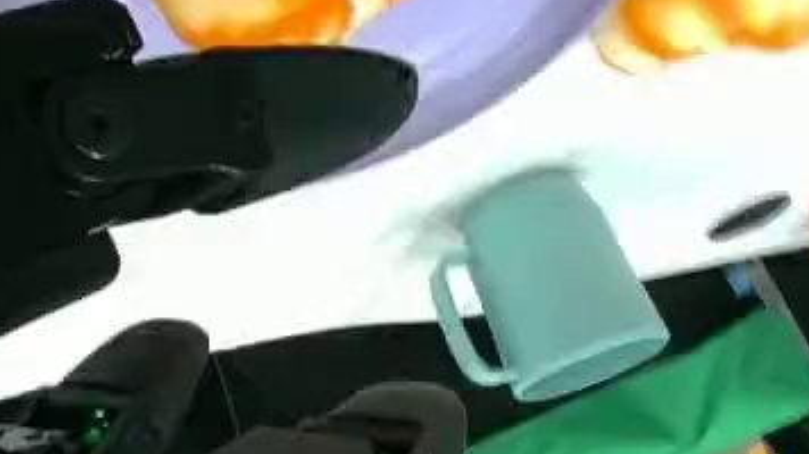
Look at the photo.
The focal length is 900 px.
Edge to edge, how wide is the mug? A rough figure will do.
About 10 centimeters across.
